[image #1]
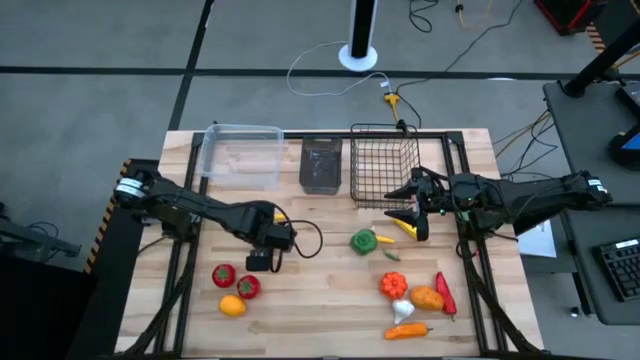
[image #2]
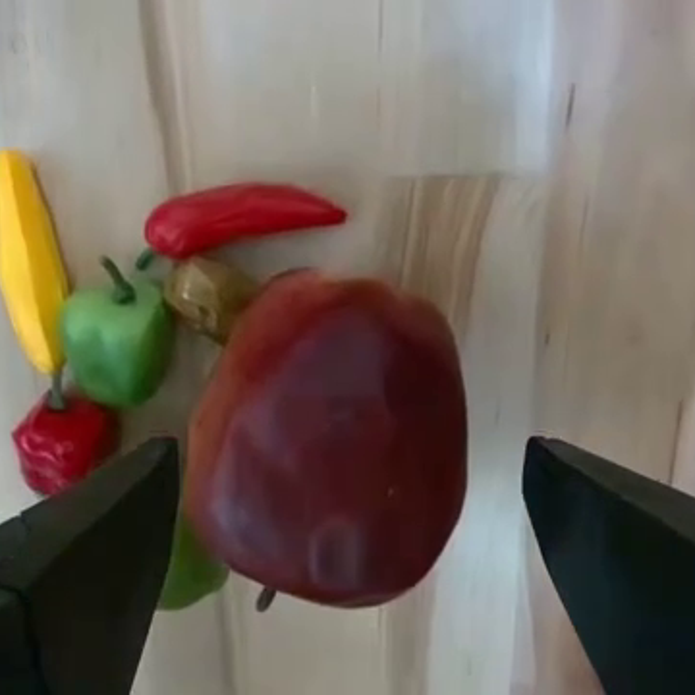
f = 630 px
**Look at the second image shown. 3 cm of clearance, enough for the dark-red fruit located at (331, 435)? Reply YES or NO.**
NO

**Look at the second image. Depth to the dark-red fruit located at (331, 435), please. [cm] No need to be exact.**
13 cm

